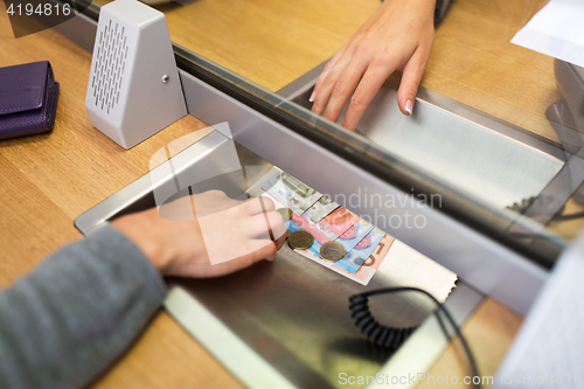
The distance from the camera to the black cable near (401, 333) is 39 centimeters.
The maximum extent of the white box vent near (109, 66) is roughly 9 centimeters.
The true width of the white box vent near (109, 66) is 3 centimeters.
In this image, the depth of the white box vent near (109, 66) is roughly 48 centimeters.
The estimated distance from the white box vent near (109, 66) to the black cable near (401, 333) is 39 centimeters.
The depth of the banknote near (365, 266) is 46 centimeters.
